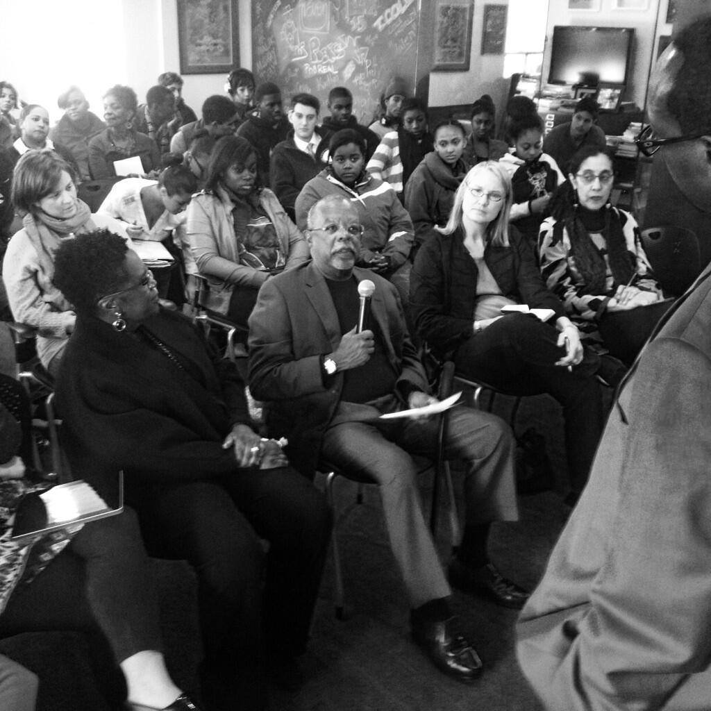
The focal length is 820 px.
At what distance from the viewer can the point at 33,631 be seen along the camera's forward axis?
182cm

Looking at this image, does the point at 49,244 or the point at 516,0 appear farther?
the point at 516,0

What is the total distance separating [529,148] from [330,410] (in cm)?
314

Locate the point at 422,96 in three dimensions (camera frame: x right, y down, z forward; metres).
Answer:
(0.71, -2.75, 8.69)

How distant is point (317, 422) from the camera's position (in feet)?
8.39

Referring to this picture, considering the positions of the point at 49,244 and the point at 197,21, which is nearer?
the point at 49,244

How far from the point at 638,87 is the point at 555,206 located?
20.7ft

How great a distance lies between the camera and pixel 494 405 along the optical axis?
13.3 ft

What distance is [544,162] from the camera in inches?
197

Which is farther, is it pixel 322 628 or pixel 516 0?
pixel 516 0

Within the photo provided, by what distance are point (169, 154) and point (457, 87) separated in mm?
5095

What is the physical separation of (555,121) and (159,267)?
6.66m

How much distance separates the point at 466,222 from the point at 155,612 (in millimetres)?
2022

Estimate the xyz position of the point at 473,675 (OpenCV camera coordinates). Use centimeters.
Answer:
(32, 88, 224)

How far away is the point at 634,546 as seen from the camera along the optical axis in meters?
0.65

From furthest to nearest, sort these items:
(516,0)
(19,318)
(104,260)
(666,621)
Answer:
(516,0) → (19,318) → (104,260) → (666,621)

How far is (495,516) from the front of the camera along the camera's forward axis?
2.59 m

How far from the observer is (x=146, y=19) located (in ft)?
26.3

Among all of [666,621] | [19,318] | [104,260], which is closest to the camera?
[666,621]

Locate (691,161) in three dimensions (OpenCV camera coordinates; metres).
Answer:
(0.35, -0.20, 0.85)

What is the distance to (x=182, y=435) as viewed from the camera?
2188 millimetres

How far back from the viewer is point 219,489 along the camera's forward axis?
86.7 inches

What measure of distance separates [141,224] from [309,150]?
1.89 metres
